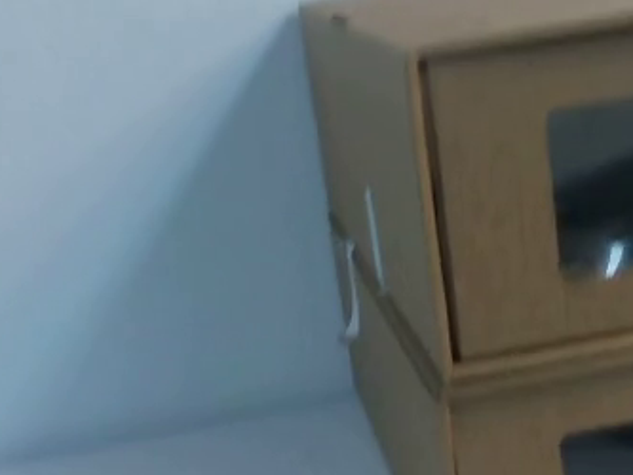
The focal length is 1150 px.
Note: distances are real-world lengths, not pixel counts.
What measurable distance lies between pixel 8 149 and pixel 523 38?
33.0cm

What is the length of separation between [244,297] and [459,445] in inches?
10.40

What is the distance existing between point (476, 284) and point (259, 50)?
0.27 metres

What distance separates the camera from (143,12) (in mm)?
595

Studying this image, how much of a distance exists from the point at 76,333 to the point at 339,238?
158 mm

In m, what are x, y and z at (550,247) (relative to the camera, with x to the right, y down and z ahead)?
(0.078, 0.004, 0.383)

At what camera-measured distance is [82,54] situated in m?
0.60

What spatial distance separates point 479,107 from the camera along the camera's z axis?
0.37 meters

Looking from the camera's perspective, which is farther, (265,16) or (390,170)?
(265,16)

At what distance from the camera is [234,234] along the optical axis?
0.63m

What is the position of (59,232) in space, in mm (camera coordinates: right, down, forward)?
(-137, -2, 620)

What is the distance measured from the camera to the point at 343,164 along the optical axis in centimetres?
52.7

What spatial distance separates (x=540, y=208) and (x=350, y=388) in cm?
31.3

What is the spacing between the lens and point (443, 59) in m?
0.36

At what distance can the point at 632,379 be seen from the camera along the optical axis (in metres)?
0.40

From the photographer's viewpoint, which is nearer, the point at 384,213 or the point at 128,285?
the point at 384,213

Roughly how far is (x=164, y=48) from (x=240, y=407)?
8.19 inches

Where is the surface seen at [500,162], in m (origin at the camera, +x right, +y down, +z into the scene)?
(0.060, -0.024, 0.372)

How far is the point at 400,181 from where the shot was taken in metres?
0.40

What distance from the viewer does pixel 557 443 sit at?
1.323 feet

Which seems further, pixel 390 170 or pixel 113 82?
pixel 113 82
